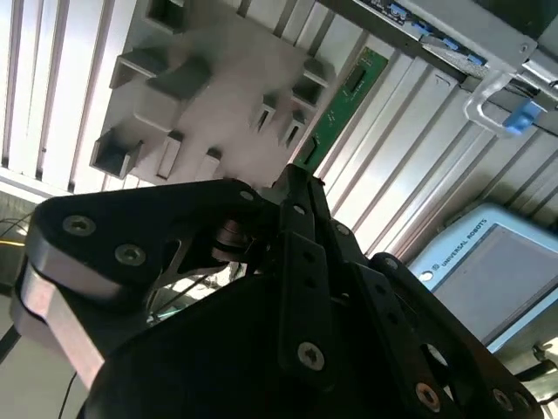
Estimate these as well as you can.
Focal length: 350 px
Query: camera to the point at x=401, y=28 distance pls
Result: about 0.328 m
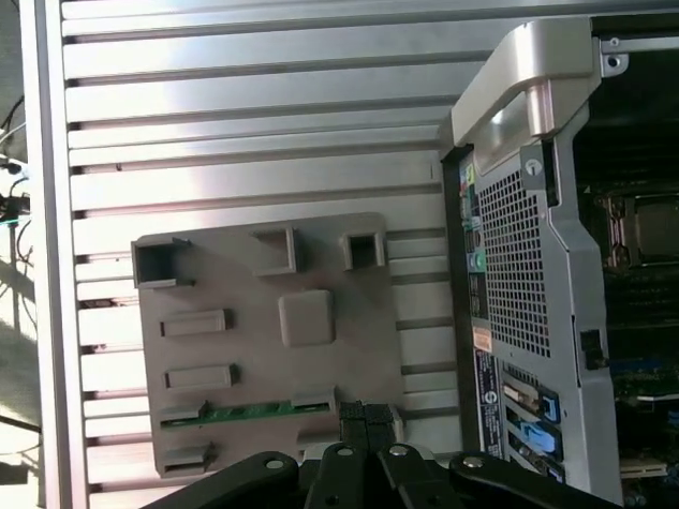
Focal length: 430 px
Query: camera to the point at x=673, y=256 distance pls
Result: about 0.358 m
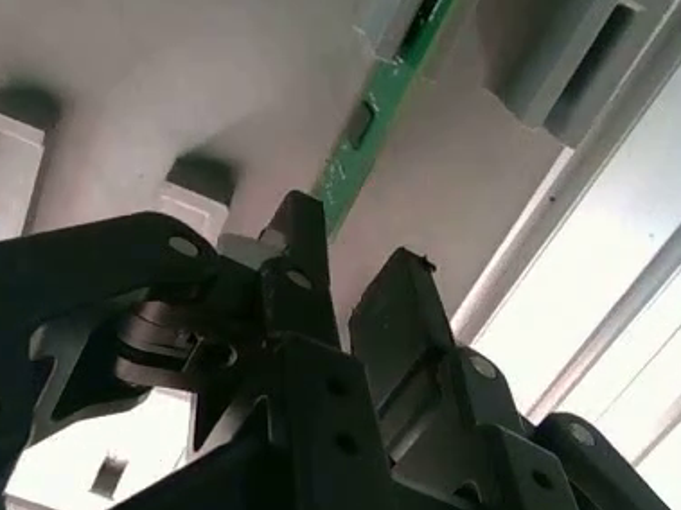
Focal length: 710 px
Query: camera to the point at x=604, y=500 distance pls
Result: about 0.111 m
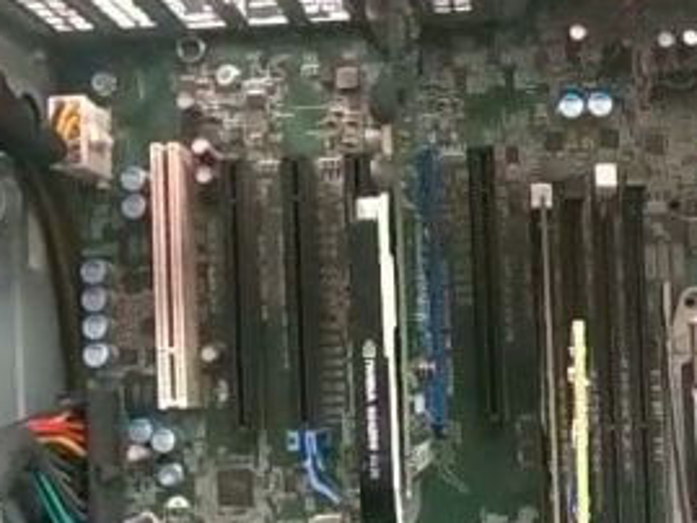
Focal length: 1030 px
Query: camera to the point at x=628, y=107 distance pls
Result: about 0.339 m
